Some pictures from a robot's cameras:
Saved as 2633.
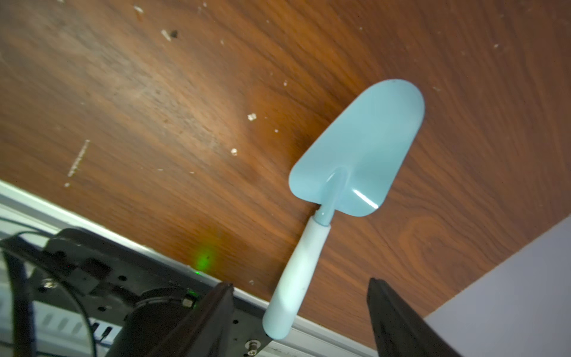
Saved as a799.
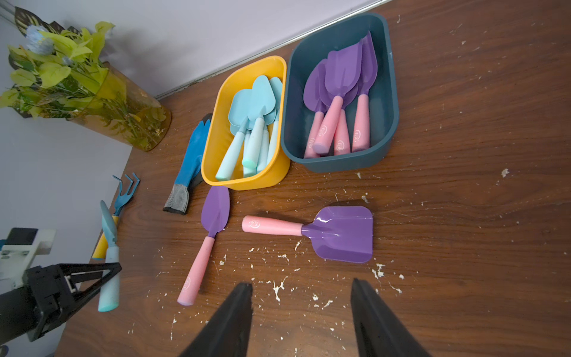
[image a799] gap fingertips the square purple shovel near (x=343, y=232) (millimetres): 196
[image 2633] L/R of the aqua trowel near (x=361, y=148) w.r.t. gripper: right
